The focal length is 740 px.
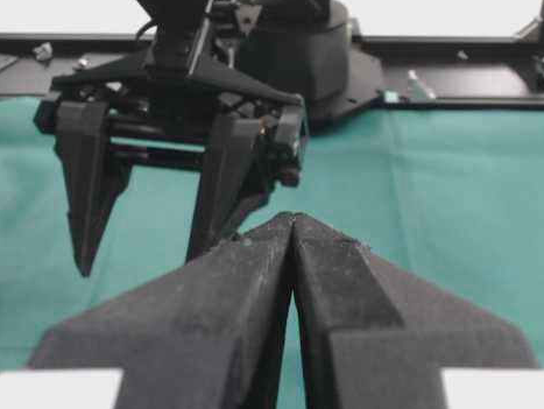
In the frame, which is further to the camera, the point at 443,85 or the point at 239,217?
the point at 443,85

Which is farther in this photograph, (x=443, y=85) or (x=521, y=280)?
(x=443, y=85)

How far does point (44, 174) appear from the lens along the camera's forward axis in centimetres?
60.9

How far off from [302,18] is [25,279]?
307mm

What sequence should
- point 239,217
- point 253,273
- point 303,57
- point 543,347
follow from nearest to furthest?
point 253,273, point 239,217, point 543,347, point 303,57

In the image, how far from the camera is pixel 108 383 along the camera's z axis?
0.181 feet

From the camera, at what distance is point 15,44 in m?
0.785

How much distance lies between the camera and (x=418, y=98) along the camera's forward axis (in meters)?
0.700

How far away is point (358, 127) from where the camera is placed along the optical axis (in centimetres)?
66.1

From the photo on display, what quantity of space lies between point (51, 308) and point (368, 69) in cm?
38.4

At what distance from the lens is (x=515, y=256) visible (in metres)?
0.527

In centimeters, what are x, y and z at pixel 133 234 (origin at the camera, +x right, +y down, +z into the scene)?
(-10.2, 2.2, 54.6)

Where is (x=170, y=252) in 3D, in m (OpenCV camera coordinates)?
(-0.072, 0.034, 0.531)

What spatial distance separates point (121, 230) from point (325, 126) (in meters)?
0.213

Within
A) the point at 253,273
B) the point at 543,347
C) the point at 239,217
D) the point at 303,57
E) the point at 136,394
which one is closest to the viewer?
the point at 136,394

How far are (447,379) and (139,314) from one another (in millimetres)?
28

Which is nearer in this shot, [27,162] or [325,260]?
[325,260]

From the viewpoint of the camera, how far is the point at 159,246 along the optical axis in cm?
53.6

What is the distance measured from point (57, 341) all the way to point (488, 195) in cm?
55.9

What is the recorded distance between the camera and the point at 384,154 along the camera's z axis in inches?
24.76

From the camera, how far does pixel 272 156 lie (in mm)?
336

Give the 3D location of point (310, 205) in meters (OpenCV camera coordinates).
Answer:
(0.030, 0.001, 0.572)

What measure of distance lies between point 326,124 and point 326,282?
1.908 ft
